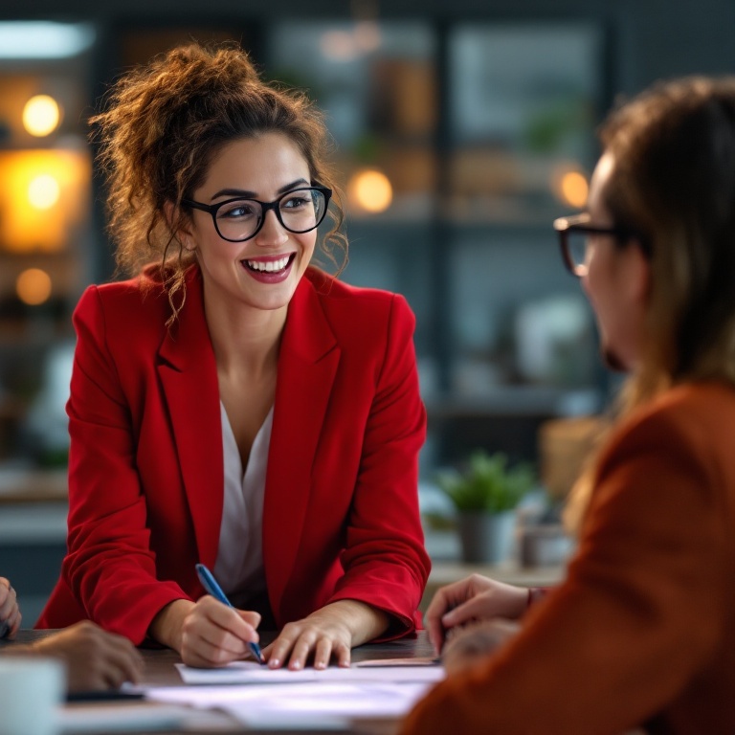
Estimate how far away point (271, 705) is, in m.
1.781
